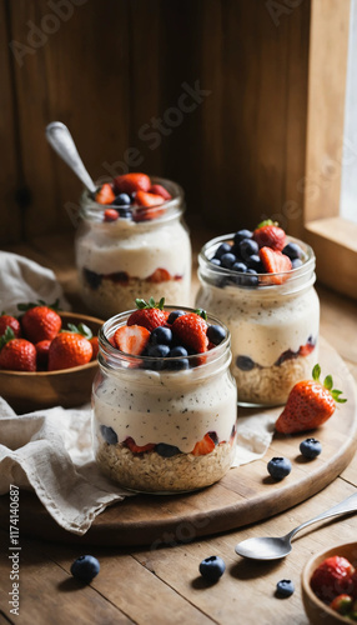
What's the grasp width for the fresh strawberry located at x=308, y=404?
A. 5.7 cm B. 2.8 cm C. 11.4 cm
B.

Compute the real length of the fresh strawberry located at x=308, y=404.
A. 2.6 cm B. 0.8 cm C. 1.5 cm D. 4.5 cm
D.

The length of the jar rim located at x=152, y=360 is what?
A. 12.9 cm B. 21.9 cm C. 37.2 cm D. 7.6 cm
D.

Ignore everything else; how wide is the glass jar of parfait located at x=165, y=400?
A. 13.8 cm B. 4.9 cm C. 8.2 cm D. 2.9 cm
C.

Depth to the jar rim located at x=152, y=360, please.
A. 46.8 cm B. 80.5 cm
B.

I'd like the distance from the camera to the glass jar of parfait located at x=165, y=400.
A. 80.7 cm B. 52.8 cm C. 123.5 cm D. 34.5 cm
A.

